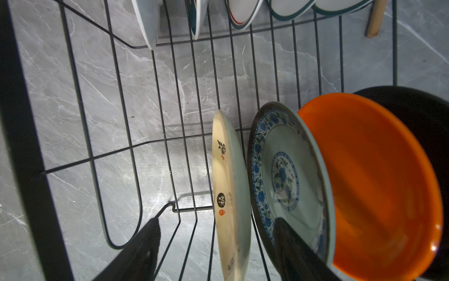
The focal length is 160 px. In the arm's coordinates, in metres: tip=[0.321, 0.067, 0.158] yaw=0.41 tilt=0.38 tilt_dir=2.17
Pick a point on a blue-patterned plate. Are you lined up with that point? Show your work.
Blue-patterned plate: at (290, 192)
Going straight down, the gripper lands at: (224, 162)
Offset right in the picture ≈ 0.065 m
Offset up in the picture ≈ -0.004 m
Picture right, in the arm's axes = (cos(yaw), sin(yaw)) = (cos(0.41), sin(0.41)) = (0.917, 0.399)
Picture up, in the arm's axes = (-sin(yaw), cos(yaw)) = (-0.399, 0.917)
Move = offset right · picture right + offset up · picture up = 0.065 · (0.917, 0.399) + (-0.004) · (-0.399, 0.917) = (0.061, 0.022) m
Goal = tip + move = (0.321, 0.067) + (0.061, 0.022) = (0.382, 0.089) m
Length of the move = √(0.061² + 0.022²) = 0.065 m
Lined up (within 0.02 m)? 0.065 ≥ 0.02, so no
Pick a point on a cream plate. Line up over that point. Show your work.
Cream plate: at (234, 205)
Going straight down, the gripper lands at: (224, 162)
Offset right in the picture ≈ 0.010 m
Offset up in the picture ≈ 0.011 m, ignoring height (the point only appears below the landing spot because of the viewpoint)
Picture right, in the arm's axes = (cos(yaw), sin(yaw)) = (cos(0.41), sin(0.41)) = (0.917, 0.399)
Picture up, in the arm's axes = (-sin(yaw), cos(yaw)) = (-0.399, 0.917)
Move = offset right · picture right + offset up · picture up = 0.010 · (0.917, 0.399) + 0.011 · (-0.399, 0.917) = (0.005, 0.014) m
Goal = tip + move = (0.321, 0.067) + (0.005, 0.014) = (0.326, 0.081) m
Length of the move = √(0.005² + 0.014²) = 0.015 m
Already lined up (within 0.02 m)? 0.015 < 0.02, so yes
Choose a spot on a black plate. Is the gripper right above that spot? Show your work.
Black plate: at (398, 98)
Going straight down, the gripper lands at: (224, 162)
Offset right in the picture ≈ 0.137 m
Offset up in the picture ≈ 0.074 m
Picture right, in the arm's axes = (cos(yaw), sin(yaw)) = (cos(0.41), sin(0.41)) = (0.917, 0.399)
Picture up, in the arm's axes = (-sin(yaw), cos(yaw)) = (-0.399, 0.917)
Move = offset right · picture right + offset up · picture up = 0.137 · (0.917, 0.399) + 0.074 · (-0.399, 0.917) = (0.096, 0.123) m
Goal = tip + move = (0.321, 0.067) + (0.096, 0.123) = (0.417, 0.190) m
Length of the move = √(0.096² + 0.123²) = 0.156 m
Lined up (within 0.02 m)? 0.156 ≥ 0.02, so no
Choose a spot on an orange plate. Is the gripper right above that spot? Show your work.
Orange plate: at (385, 190)
Going straight down, the gripper lands at: (224, 162)
Offset right in the picture ≈ 0.120 m
Offset up in the picture ≈ 0.012 m, ignoring height (the point only appears below the landing spot because of the viewpoint)
Picture right, in the arm's axes = (cos(yaw), sin(yaw)) = (cos(0.41), sin(0.41)) = (0.917, 0.399)
Picture up, in the arm's axes = (-sin(yaw), cos(yaw)) = (-0.399, 0.917)
Move = offset right · picture right + offset up · picture up = 0.120 · (0.917, 0.399) + 0.012 · (-0.399, 0.917) = (0.105, 0.059) m
Goal = tip + move = (0.321, 0.067) + (0.105, 0.059) = (0.426, 0.126) m
Length of the move = √(0.105² + 0.059²) = 0.120 m
Lined up (within 0.02 m)? 0.120 ≥ 0.02, so no
